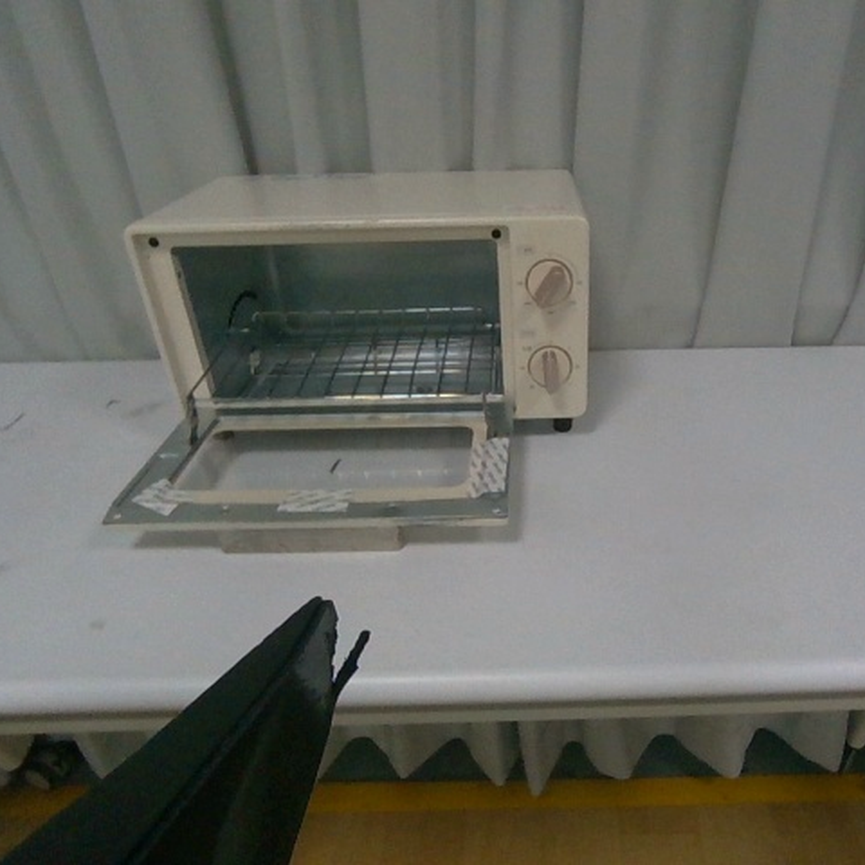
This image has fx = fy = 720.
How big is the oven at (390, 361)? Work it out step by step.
True size: about 35.2 cm
Edge pixels: (164, 361), (586, 361)
Apparent size = 586 - 164 = 422 px
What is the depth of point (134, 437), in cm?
67.8
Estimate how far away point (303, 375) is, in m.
0.677
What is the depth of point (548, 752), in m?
0.964
